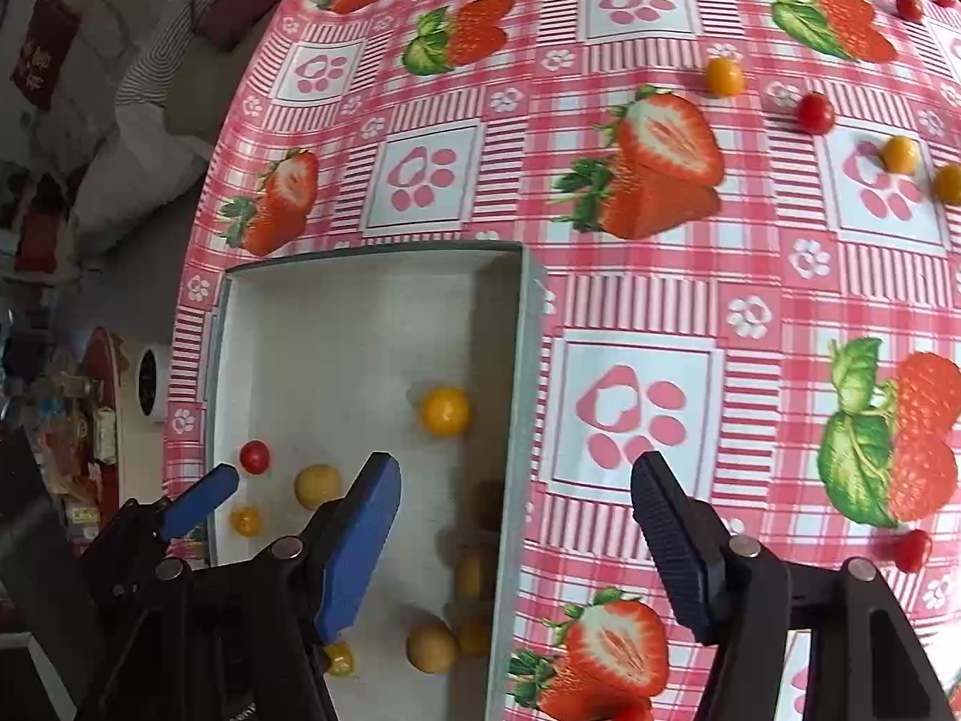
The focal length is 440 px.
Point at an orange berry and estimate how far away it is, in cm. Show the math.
Pixel: (445, 410)
Endpoints: (420, 411), (470, 411)
Span in the image = 470 - 420 = 50 px
Physical span ≈ 2.2 cm
Depth = focal length × physical span / span in the image = 440 × 2.2 / 50 = 19.4 cm
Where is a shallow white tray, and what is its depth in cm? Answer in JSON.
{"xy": [525, 362], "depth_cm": 17.2}
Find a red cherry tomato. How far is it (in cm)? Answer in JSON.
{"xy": [254, 456], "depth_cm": 24.0}
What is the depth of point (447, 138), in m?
0.23
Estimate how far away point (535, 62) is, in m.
0.22
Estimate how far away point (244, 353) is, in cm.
25.8
